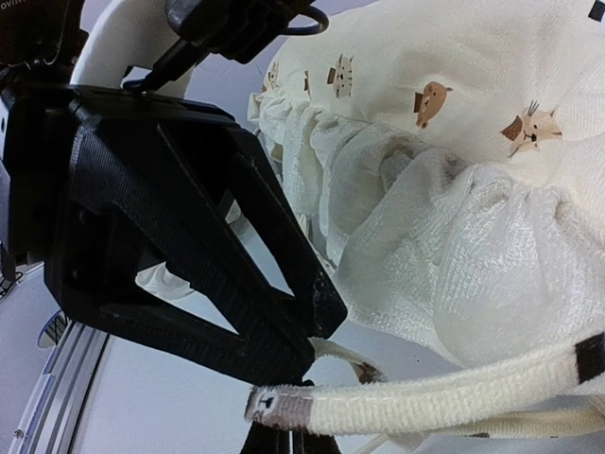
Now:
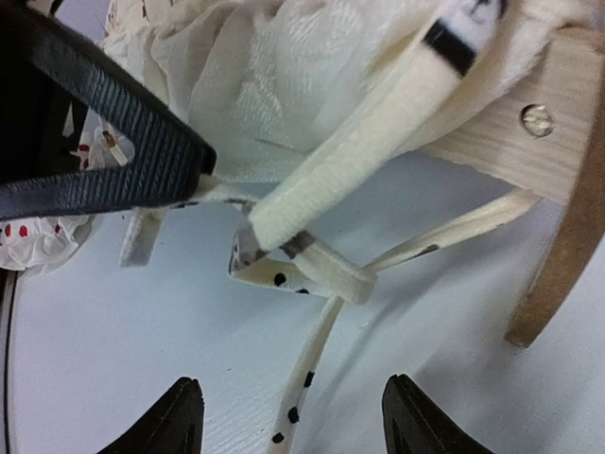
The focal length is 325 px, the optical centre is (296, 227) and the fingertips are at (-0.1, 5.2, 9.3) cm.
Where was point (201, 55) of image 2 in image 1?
[364, 180]
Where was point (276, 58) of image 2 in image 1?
[443, 240]
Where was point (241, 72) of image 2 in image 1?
[404, 229]
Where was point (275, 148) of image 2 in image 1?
[417, 310]
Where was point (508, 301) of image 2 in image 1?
out of view
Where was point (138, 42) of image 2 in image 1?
[297, 119]
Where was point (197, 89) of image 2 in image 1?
[356, 235]
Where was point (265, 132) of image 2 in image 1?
[411, 294]
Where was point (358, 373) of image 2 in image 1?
out of view
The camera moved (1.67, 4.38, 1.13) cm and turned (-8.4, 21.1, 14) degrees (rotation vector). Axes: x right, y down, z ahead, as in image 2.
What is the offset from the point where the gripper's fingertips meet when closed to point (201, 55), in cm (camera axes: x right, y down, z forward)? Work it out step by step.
Match in image 1: (364, 180)
Lens distortion: too large to triangulate
Depth ≈ 14.0 cm
Right of the camera ≈ -4.6 cm
Down from the camera ≈ -8.5 cm
From the fingertips = (right, down, depth) − fingertips = (-4.6, -8.5, 14.0) − (-0.1, 5.2, 9.3) = (-4.5, -13.7, 4.7) cm
Between the fingers? no
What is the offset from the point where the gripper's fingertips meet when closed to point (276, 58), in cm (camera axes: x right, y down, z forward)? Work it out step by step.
Match in image 1: (443, 240)
Lens distortion: too large to triangulate
Depth ≈ 10.4 cm
Right of the camera ≈ -0.7 cm
Down from the camera ≈ -6.0 cm
From the fingertips = (right, down, depth) − fingertips = (-0.7, -6.0, 10.4) − (-0.1, 5.2, 9.3) = (-0.6, -11.2, 1.1) cm
Between the fingers? no
